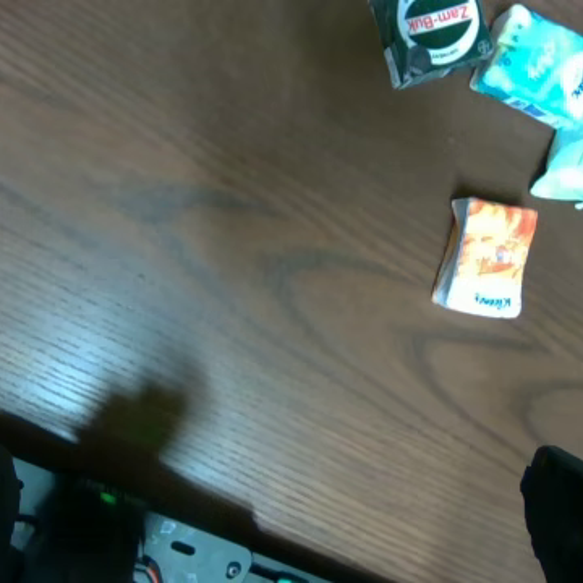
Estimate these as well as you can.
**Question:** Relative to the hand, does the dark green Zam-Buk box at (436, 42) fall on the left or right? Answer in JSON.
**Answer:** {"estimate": "right"}

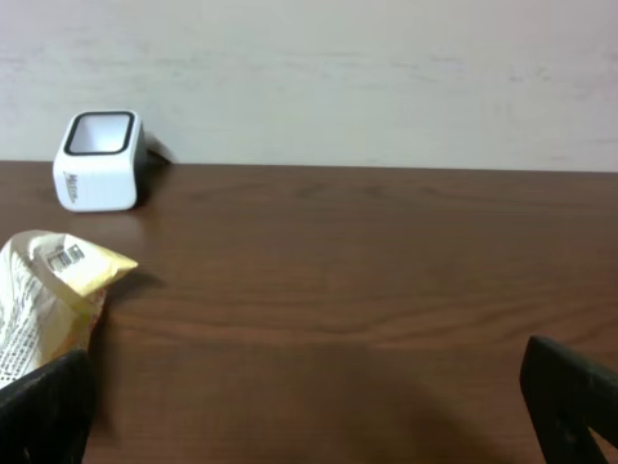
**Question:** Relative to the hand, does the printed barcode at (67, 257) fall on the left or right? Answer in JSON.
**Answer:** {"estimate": "left"}

